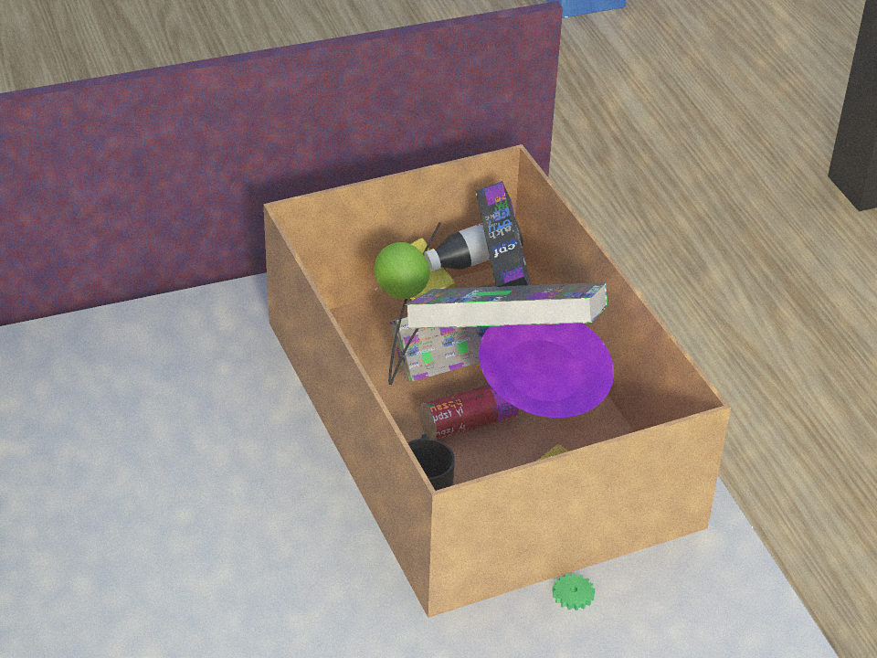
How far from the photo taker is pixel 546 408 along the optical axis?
2.251 m

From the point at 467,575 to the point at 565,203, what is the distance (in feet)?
1.929

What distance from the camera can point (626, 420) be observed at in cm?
242.9

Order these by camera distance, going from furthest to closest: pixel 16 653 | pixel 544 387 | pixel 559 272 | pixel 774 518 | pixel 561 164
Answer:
pixel 561 164, pixel 774 518, pixel 559 272, pixel 544 387, pixel 16 653

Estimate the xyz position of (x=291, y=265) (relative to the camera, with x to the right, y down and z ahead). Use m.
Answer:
(-0.199, -0.086, 2.360)

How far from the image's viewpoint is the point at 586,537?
2.187 m

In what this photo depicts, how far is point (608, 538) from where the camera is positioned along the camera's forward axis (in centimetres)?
220.9

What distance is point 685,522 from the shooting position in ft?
7.397

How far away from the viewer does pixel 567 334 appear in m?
2.340

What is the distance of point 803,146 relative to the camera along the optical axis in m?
4.026

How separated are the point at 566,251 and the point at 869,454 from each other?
1.070 m

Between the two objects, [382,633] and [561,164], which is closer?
[382,633]

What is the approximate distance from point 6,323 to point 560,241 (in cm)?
83.2

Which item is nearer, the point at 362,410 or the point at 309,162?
the point at 362,410

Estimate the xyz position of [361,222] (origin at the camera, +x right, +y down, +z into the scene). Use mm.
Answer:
(-112, -154, 2510)

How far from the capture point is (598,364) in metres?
2.312

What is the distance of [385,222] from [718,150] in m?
1.665

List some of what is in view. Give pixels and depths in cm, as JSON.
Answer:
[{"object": "plate", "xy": [547, 367], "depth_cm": 230.7}, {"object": "book", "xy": [508, 305], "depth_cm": 219.1}]
